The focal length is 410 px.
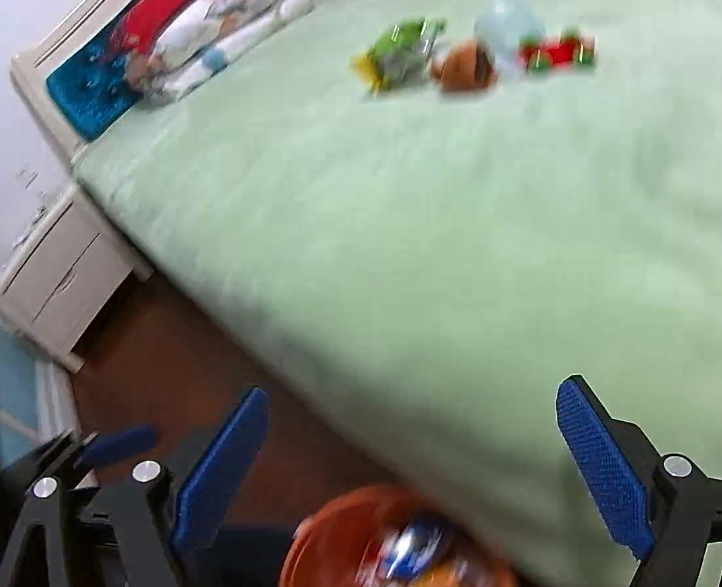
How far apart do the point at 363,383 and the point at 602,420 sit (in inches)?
5.25

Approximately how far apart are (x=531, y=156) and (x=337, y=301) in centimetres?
14.1

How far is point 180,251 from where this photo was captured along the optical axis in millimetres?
398

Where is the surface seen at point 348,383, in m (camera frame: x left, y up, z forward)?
(0.007, -0.048, 0.211)

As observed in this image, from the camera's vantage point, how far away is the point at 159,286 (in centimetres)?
144.1

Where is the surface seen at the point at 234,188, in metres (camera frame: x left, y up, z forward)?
(0.125, 0.101, 0.374)

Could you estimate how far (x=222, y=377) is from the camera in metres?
1.009

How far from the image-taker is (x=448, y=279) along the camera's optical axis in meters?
0.188

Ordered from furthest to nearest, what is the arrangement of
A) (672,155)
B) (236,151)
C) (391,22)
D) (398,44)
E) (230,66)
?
(230,66)
(391,22)
(236,151)
(398,44)
(672,155)

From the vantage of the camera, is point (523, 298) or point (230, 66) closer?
point (523, 298)

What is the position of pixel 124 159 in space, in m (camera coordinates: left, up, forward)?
(0.585, 0.312, 0.827)

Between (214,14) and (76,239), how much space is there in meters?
0.910

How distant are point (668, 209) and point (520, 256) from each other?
0.083 m

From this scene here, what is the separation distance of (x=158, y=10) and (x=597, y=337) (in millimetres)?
1445

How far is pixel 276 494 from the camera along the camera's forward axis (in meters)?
0.735

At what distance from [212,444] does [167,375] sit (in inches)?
47.05

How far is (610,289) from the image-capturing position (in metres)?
0.147

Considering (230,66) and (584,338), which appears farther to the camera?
(230,66)

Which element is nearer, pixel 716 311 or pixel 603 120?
pixel 716 311

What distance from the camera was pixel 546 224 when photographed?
180 millimetres

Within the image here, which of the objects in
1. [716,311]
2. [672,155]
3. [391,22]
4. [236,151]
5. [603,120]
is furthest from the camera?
[391,22]

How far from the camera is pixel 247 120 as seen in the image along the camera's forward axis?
513 mm

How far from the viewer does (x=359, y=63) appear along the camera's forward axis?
0.364 metres
